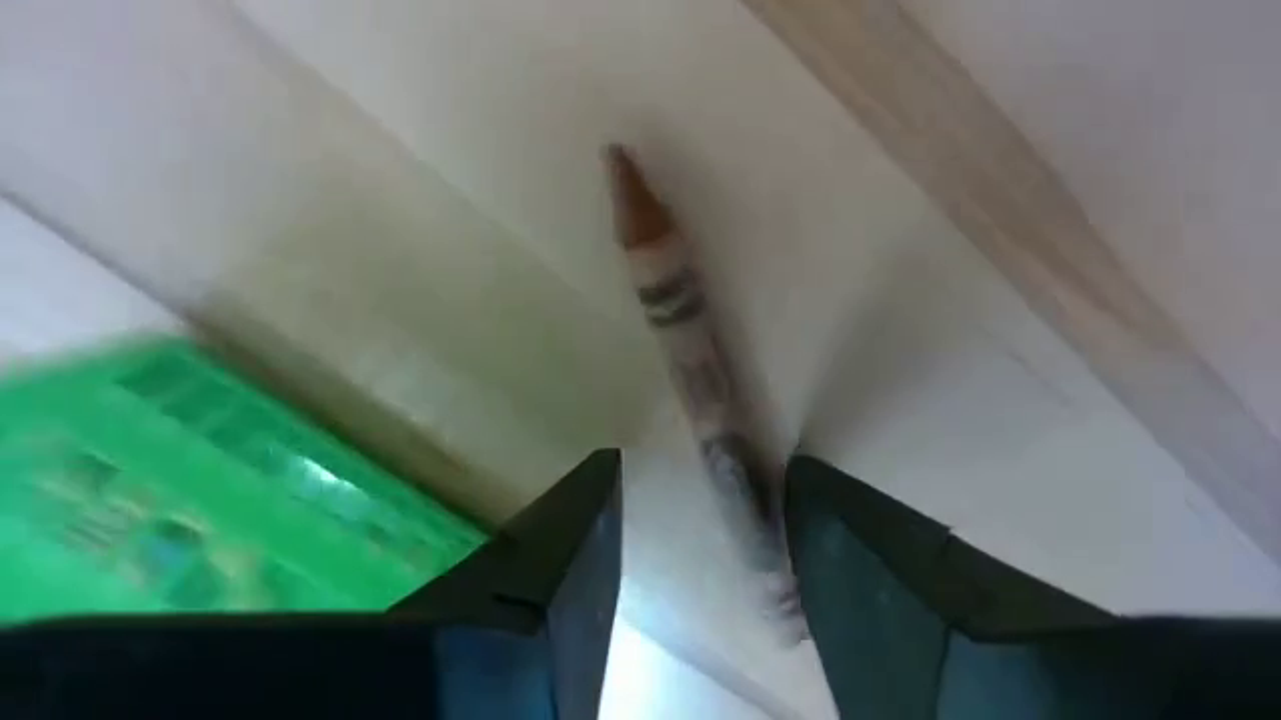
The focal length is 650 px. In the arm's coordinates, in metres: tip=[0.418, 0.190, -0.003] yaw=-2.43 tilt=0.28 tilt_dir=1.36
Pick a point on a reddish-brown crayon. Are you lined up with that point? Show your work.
Reddish-brown crayon: at (677, 343)
Spot straight below the gripper: (706, 479)
Error right in the image ≈ -0.005 m
Error up in the image ≈ 0.027 m
Image right, in the arm's axes = (cos(yaw), sin(yaw)) = (cos(-2.43), sin(-2.43)) = (-0.757, -0.653)
Image up, in the arm's axes = (-sin(yaw), cos(yaw)) = (0.653, -0.757)
Move = error right * image right + error up * image up = -0.005 * (-0.757, -0.653) + 0.027 * (0.653, -0.757) = (0.021, -0.017) m
Target = tip + move = (0.418, 0.190) + (0.021, -0.017) = (0.439, 0.173) m
Length of the move = sqrt(0.021^2 + (-0.017)^2) = 0.027 m
Lined up (within 0.02 m)? 0.027 >= 0.02, so no
